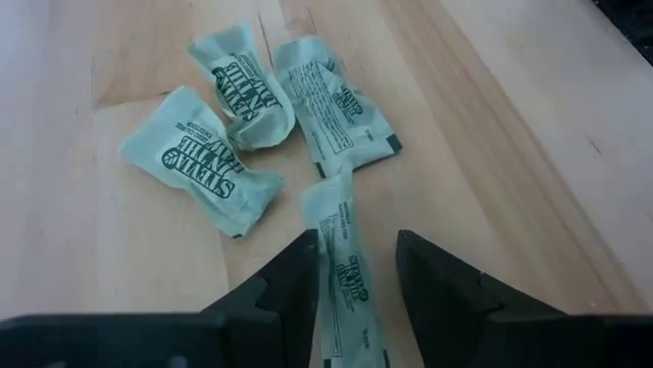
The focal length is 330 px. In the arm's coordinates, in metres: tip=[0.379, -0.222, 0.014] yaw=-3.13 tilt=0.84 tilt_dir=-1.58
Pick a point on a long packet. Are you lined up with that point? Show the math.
Long packet: pixel (342, 256)
Where the gripper would land, going straight down: (359, 245)
Gap right in the picture: about -0.006 m
Gap up in the picture: about -0.005 m
Picture right, in the arm's axes = (cos(yaw), sin(yaw)) = (cos(-3.13), sin(-3.13)) = (-1.000, -0.012)
Picture up, in the arm's axes = (-sin(yaw), cos(yaw)) = (0.012, -1.000)
Move = gap right * picture right + gap up * picture up = -0.006 * (-1.000, -0.012) + (-0.005) * (0.012, -1.000) = (0.006, 0.005) m
Goal = tip + move = (0.379, -0.222) + (0.006, 0.005) = (0.385, -0.217) m
Length of the move = sqrt(0.006^2 + 0.005^2) = 0.008 m
Lined up (within 0.02 m)? 0.008 < 0.02, so yes
